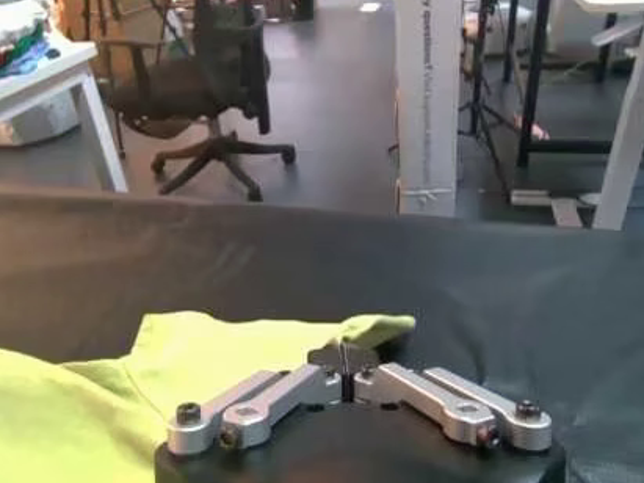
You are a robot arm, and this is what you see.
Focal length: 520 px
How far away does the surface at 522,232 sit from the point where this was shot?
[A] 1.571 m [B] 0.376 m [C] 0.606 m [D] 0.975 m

B

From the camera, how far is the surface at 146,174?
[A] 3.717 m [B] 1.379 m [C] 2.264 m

C

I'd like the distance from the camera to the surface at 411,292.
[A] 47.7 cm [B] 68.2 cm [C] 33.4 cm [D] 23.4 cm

C

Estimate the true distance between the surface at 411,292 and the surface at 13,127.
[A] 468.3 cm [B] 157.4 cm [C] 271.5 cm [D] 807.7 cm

C

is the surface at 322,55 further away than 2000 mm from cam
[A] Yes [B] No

A

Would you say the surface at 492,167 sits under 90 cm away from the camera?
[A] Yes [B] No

B

